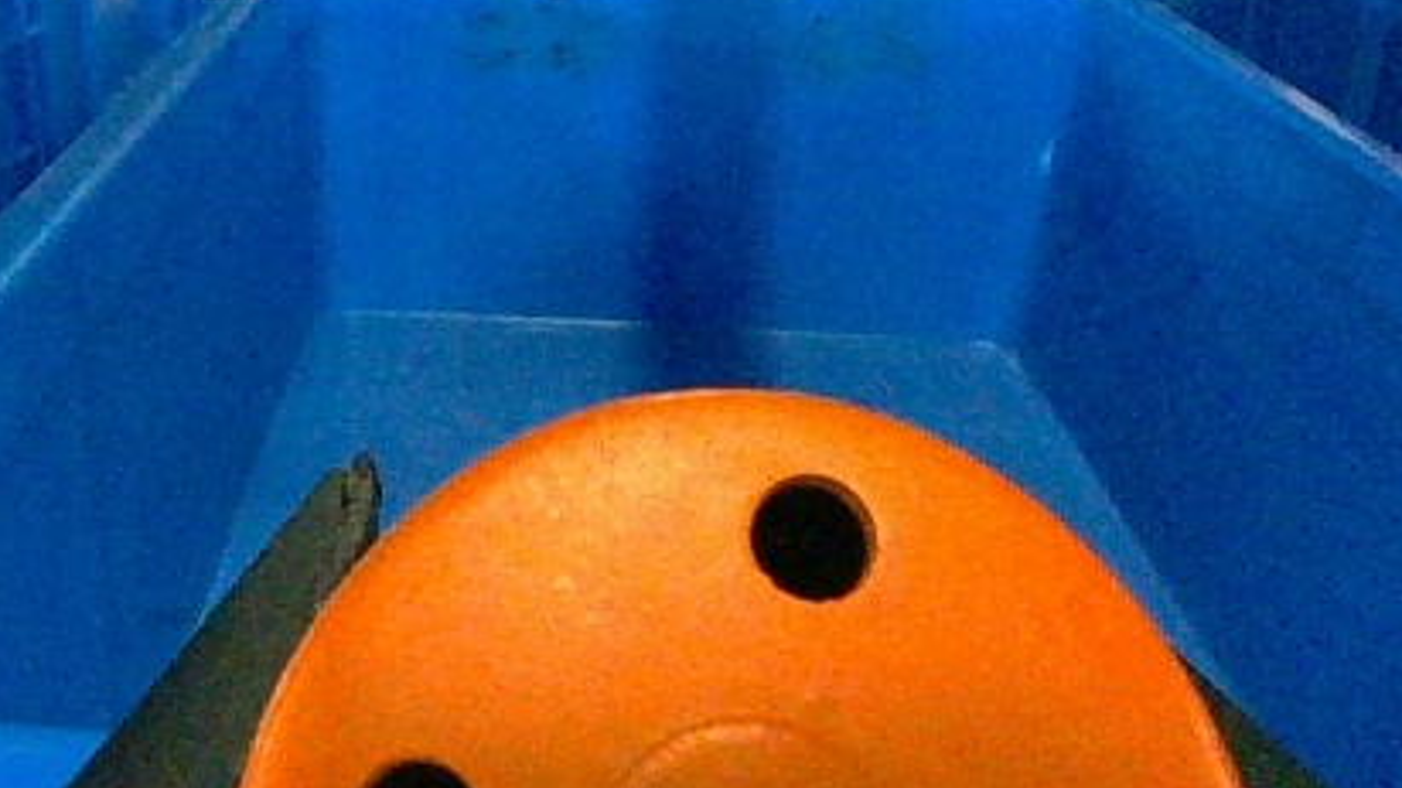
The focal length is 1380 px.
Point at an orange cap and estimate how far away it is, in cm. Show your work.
Pixel: (752, 714)
Edges: (274, 687), (1199, 687)
Apparent size = 1199 - 274 = 925 px
True size ≈ 4.3 cm
Depth = focal length × true size / apparent size = 1380 × 4.3 / 925 = 6.4 cm
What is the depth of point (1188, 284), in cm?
42.6
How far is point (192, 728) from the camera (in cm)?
7.0
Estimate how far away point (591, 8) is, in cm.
53.0
